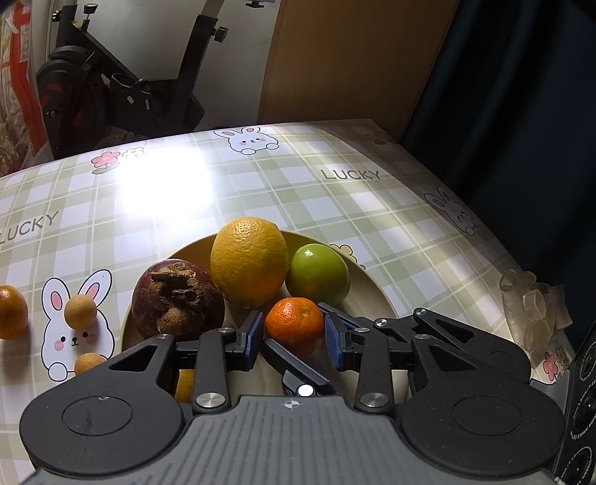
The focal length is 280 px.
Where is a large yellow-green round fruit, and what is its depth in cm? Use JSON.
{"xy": [249, 251], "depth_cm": 17.3}
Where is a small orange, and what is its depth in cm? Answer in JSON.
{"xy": [294, 322], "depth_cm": 15.2}
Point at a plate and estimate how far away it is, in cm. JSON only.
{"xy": [367, 300], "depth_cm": 20.9}
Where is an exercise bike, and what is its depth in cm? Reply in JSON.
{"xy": [92, 98], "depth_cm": 70.6}
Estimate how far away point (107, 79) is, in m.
0.715
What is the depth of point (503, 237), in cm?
36.4
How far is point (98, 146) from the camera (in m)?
0.904
